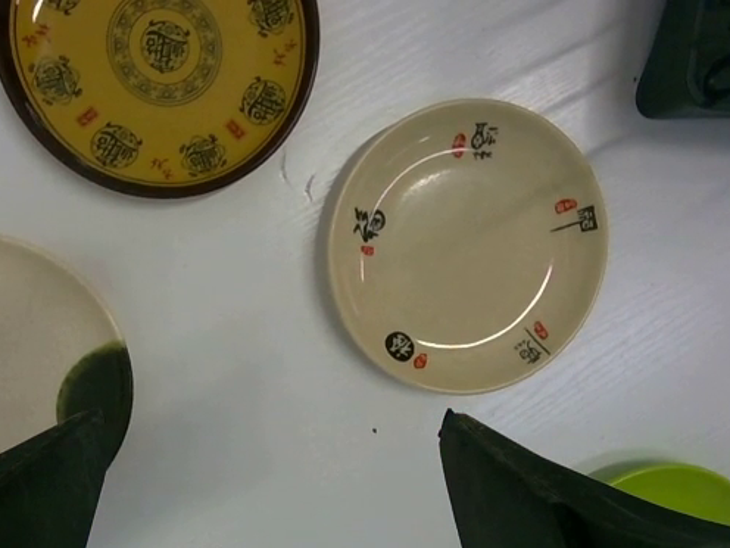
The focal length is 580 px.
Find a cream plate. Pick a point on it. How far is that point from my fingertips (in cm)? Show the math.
Where the fingertips would meet: at (272, 426), depth ≈ 14.9 cm
Cream plate: at (467, 239), depth ≈ 31.1 cm
Ahead = object depth − fingertip depth = 31.1 − 14.9 = 16.2 cm
Right of the fingertips ≈ 9.8 cm
Down from the fingertips ≈ -8.0 cm
Total distance = √(ahead² + right² + down²) = √(16.2² + 9.8² + (-8.0)²) = 20.6 cm
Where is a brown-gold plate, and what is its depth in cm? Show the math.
Pixel: (164, 99)
Edge pixels: (11, 99), (306, 99)
Span in pixels = 306 − 11 = 295 px
Actual span ≈ 13.9 cm
Depth = focal length × actual span ÷ span in pixels = 580 × 13.9 ÷ 295 = 27.3 cm
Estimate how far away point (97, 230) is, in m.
0.293
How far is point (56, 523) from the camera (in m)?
0.119
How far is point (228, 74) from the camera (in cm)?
28.3
